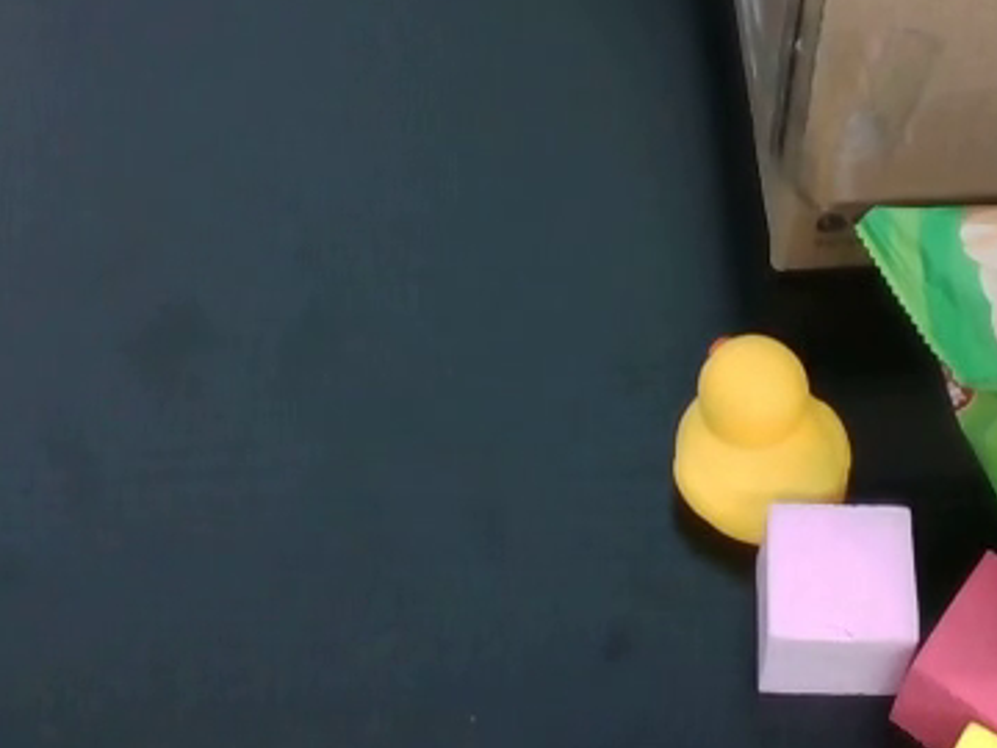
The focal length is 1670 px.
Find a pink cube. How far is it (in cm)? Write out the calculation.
Position in the image: (834, 566)
Endpoints: (837, 505), (837, 693)
Span in pixels = 693 - 505 = 188 px
True span ~ 4.6 cm
Depth = focal length * true span / span in pixels = 1670 * 4.6 / 188 = 40.9 cm
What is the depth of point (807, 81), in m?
0.426
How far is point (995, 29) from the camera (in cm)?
41.5
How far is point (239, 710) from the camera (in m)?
0.409
